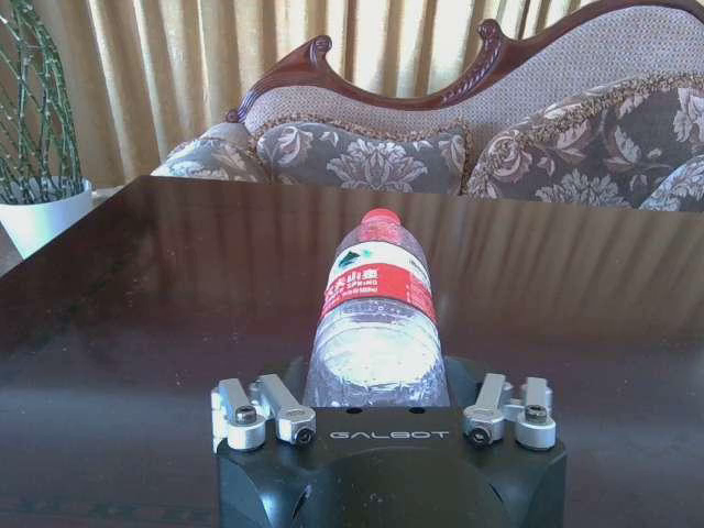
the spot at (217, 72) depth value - 2.0 m
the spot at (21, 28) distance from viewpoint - 1.4 m
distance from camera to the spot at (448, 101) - 1.5 m
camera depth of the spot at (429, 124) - 1.5 m
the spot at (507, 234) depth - 0.4 m
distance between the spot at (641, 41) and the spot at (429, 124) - 0.7 m
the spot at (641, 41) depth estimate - 1.4 m
